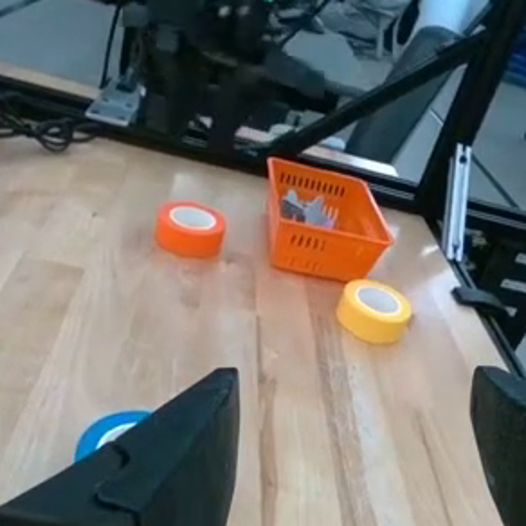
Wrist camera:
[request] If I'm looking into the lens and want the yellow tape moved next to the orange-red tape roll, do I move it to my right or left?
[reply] right
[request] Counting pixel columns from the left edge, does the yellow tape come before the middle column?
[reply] no
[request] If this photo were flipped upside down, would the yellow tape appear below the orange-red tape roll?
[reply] no
